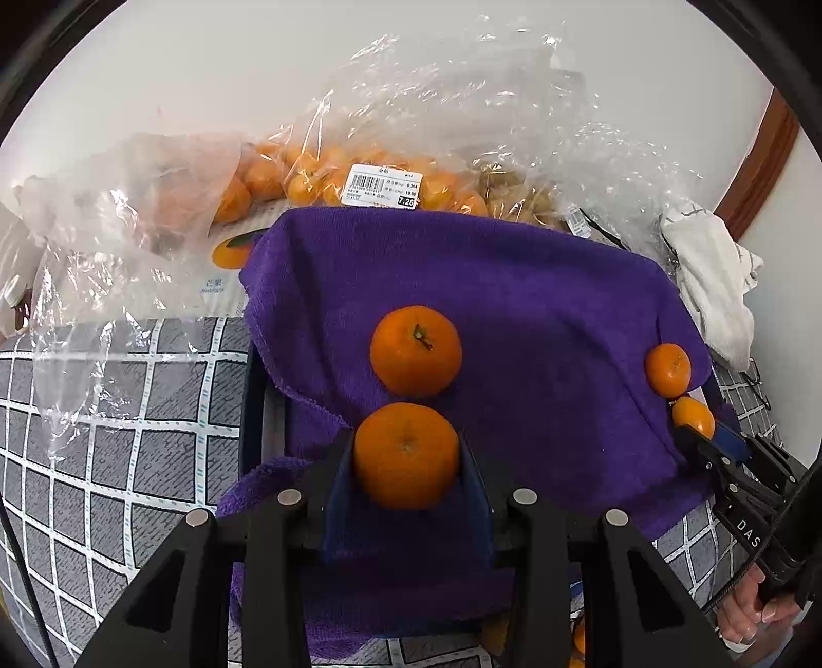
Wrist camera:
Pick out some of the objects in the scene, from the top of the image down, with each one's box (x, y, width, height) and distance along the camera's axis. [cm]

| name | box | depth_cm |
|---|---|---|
| clear plastic bag | [255, 17, 443, 258] | 22.8 |
| purple towel | [220, 207, 490, 451] | 19.4 |
| dark tray | [238, 343, 52, 134] | 11.3 |

